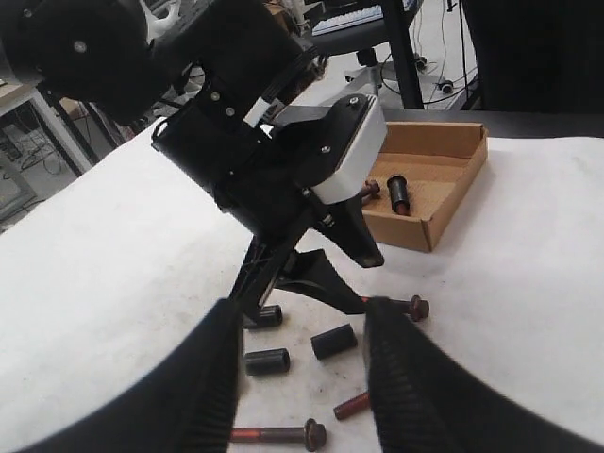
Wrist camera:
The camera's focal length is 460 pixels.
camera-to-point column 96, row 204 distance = 71.3 centimeters.
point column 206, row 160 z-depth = 27.3 centimeters.
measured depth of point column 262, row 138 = 28.0 centimeters.
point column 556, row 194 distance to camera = 42.3 centimeters.
